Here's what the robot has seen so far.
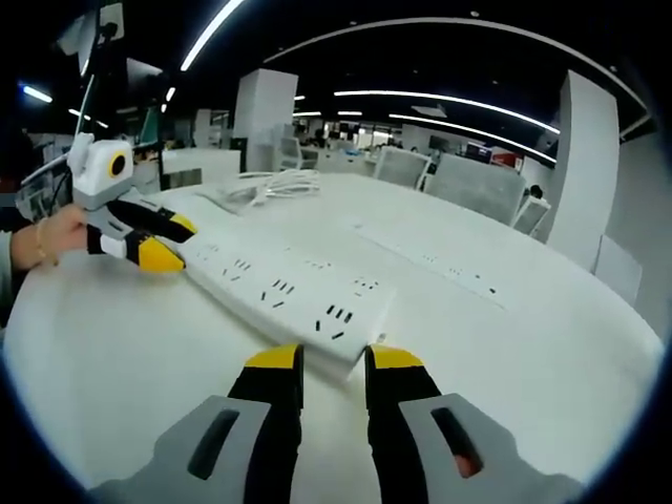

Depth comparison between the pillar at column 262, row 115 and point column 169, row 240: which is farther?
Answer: the pillar at column 262, row 115
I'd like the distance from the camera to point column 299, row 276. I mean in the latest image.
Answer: approximately 0.17 metres
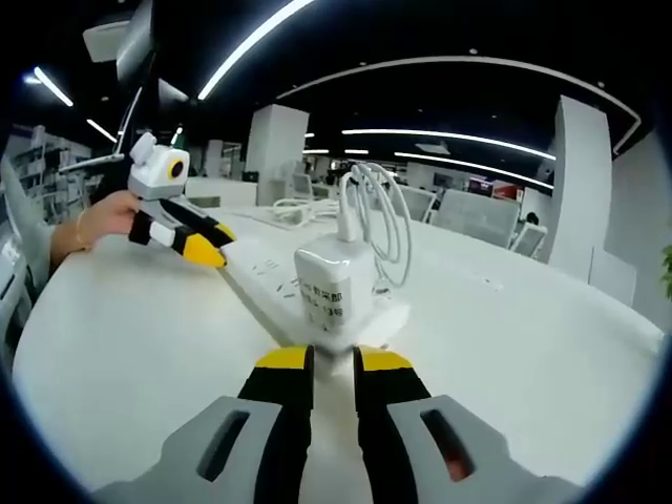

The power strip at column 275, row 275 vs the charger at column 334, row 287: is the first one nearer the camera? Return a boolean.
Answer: false
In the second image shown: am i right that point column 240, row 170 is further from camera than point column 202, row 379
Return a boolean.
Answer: true
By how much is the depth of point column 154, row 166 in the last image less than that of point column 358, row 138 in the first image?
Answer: 4.38 metres
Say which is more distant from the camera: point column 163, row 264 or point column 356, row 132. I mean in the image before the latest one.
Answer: point column 356, row 132
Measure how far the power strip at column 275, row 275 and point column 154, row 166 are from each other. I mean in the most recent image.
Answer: approximately 0.21 metres
